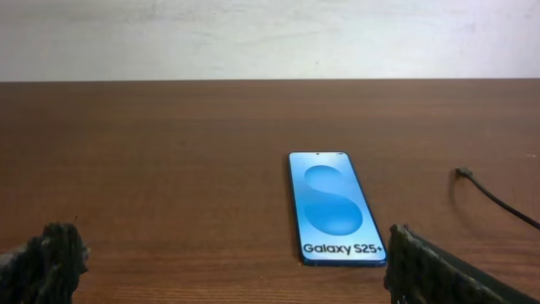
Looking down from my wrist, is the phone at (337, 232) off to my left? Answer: No.
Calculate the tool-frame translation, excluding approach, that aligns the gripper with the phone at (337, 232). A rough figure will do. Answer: 9 centimetres right and 15 centimetres down.
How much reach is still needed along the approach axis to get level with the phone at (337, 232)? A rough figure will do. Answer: 16 centimetres.
